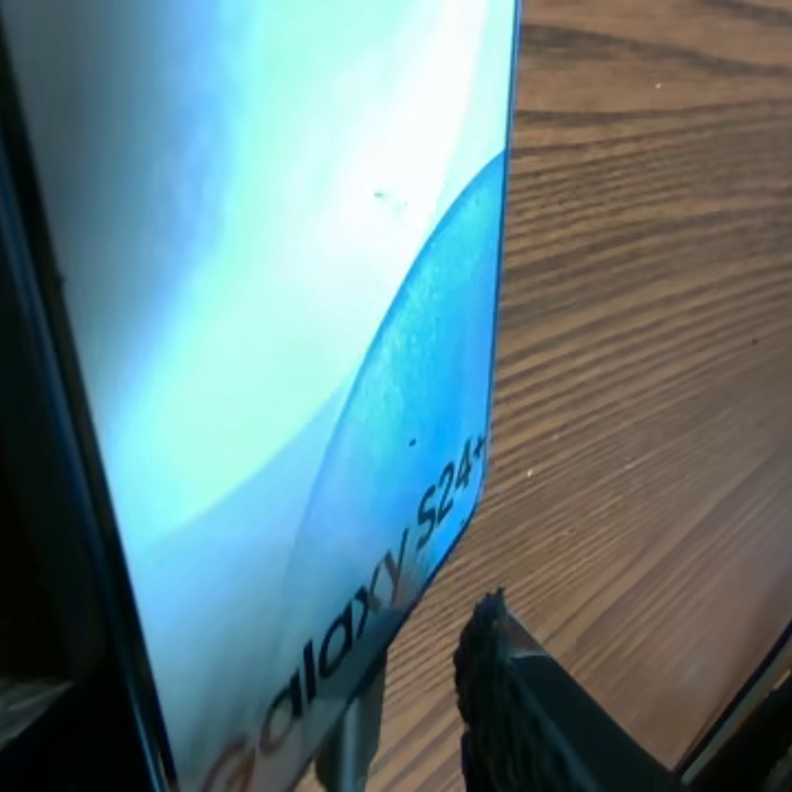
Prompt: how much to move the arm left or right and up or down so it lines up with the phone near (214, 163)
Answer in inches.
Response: left by 0.2 inches / up by 2.5 inches

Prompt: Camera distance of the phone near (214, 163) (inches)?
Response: 2.2 inches

